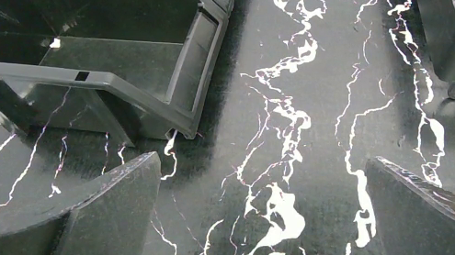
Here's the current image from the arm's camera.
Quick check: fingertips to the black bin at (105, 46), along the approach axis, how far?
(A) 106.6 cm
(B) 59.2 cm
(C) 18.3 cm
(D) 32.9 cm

(C)

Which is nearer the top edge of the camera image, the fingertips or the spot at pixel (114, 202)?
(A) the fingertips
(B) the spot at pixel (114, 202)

(A)

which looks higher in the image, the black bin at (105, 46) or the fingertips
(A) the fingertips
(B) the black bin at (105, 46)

(B)

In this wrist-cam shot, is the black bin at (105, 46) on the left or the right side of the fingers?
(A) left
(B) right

(A)

